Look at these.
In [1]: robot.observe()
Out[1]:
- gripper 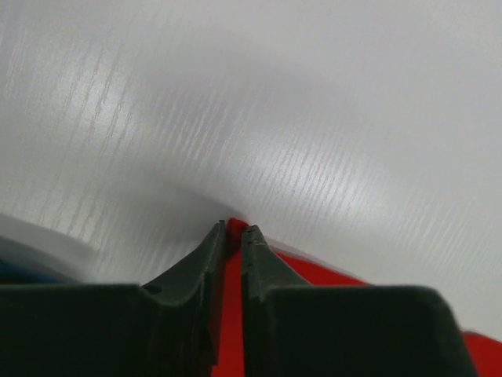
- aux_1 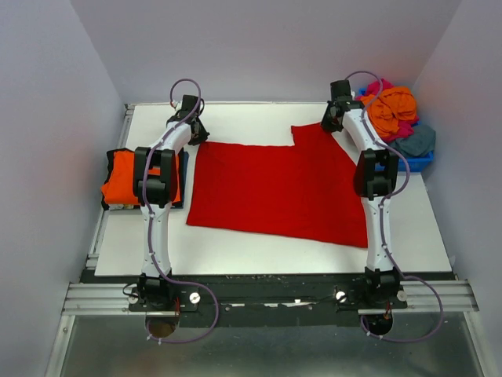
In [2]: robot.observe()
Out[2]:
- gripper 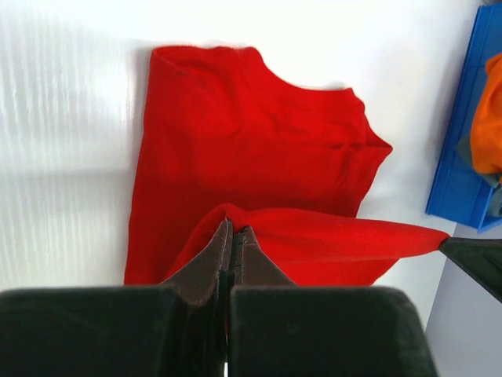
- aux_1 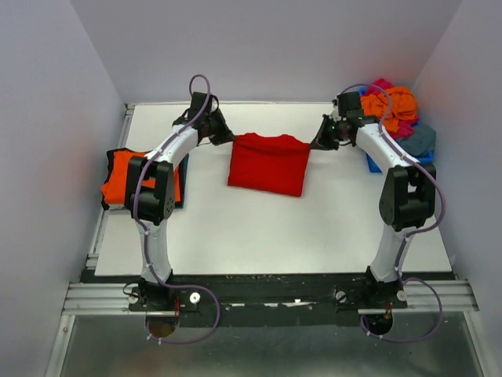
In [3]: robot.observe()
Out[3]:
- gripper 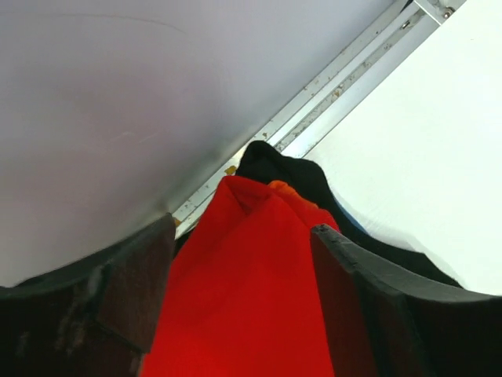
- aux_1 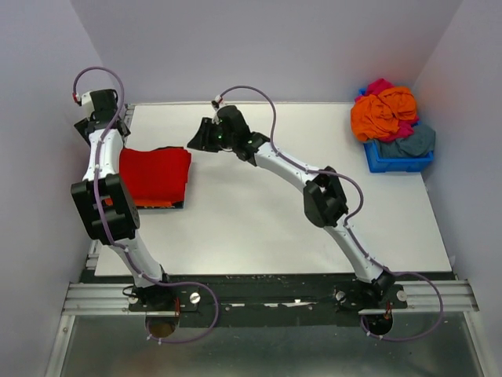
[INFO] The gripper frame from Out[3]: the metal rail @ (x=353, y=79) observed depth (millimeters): 319
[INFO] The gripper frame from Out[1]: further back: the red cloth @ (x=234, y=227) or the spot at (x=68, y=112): red cloth @ (x=234, y=227)
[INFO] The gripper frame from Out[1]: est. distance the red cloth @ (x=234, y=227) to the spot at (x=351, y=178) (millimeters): 66
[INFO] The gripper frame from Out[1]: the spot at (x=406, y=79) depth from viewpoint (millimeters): 153
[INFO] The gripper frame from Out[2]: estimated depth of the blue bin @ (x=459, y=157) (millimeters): 489
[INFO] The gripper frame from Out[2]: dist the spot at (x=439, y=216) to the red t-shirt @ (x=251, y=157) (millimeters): 420
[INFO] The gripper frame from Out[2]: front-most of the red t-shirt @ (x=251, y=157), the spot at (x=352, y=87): red t-shirt @ (x=251, y=157)
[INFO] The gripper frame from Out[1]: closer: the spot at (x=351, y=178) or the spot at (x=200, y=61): spot at (x=200, y=61)
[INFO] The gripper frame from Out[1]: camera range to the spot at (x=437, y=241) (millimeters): 186
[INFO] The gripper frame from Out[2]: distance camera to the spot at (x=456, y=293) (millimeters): 699
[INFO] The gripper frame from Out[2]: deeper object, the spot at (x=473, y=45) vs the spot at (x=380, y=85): spot at (x=473, y=45)
